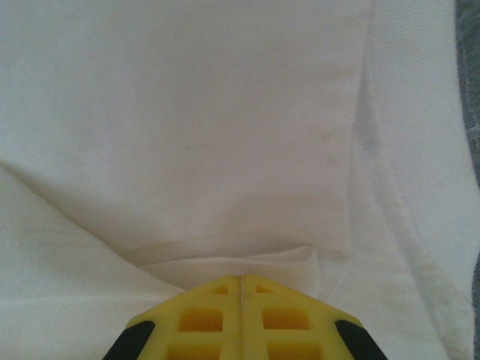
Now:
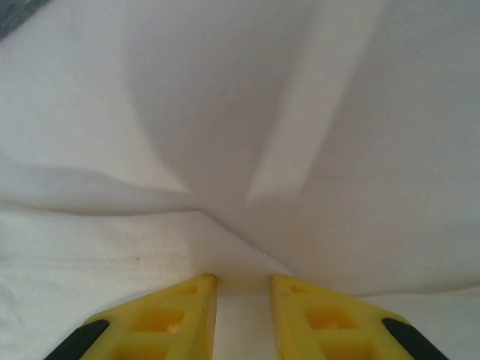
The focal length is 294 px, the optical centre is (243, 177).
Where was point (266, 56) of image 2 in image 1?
[77, 34]
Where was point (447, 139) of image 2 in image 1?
[258, 136]
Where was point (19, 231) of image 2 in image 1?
out of view
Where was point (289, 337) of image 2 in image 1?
on the gripper
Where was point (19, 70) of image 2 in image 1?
out of view
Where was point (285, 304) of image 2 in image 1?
on the gripper
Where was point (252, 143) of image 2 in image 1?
[72, 127]
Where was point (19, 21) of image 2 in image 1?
out of view
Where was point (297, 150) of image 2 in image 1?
[119, 137]
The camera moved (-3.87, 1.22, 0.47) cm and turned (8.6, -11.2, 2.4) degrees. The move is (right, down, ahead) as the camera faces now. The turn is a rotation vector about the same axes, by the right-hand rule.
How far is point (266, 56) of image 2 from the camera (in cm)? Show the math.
In image 1: (77, 34)
Lens distortion: small
Without the rotation = (77, 34) rotated by (-8.6, 11.2, -2.4) degrees = (149, 99)
Disparity in x = 149 - 266 = -117 px
Pixels from centre = 149 - 243 = -94 px
Depth = (focal length * move right - pixels from centre * move ahead) / disparity = (294 * (-3.87) - (-94) * 0.47) / (-117) = (-1137.78 - (-44.18)) / (-117) = -1093.6 / (-117) = 9.3 cm
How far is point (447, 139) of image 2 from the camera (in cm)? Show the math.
In image 1: (258, 136)
Lens distortion: small
Without the rotation = (258, 136) rotated by (-8.6, 11.2, -2.4) degrees = (316, 178)
Disparity in x = 316 - 447 = -131 px
Pixels from centre = 316 - 243 = 73 px
Depth = (focal length * move right - pixels from centre * move ahead) / disparity = (294 * (-3.87) - 73 * 0.47) / (-131) = (-1137.78 - 34.31) / (-131) = -1172.09 / (-131) = 8.9 cm
